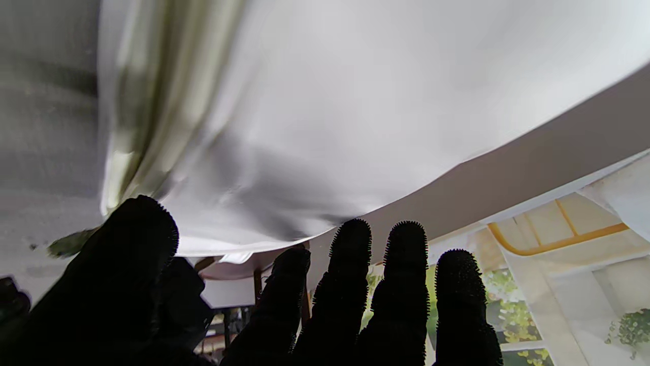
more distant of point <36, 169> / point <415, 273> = Point <36, 169>.
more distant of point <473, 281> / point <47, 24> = Point <47, 24>.
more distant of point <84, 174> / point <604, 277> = Point <604, 277>.
